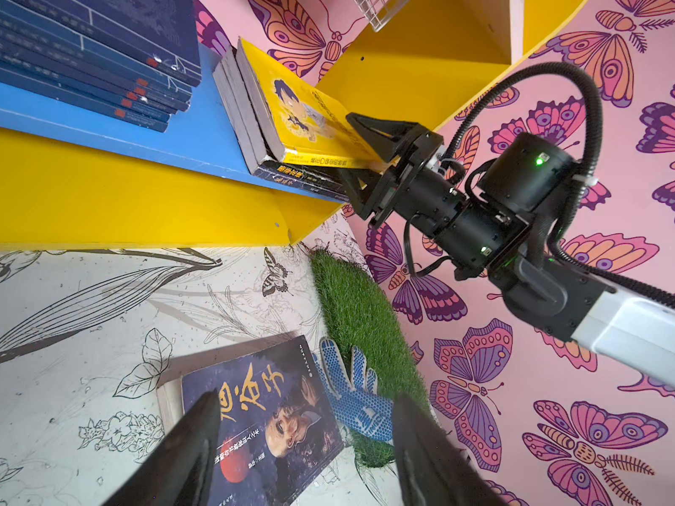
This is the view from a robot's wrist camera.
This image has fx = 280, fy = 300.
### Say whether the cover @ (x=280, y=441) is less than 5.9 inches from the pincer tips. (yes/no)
No

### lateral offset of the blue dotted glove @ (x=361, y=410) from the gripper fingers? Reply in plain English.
3 inches to the right.

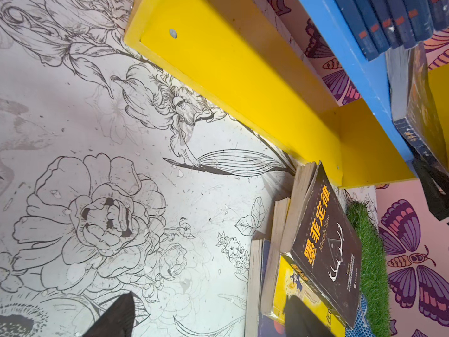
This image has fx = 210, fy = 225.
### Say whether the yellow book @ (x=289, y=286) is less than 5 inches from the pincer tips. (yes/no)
No

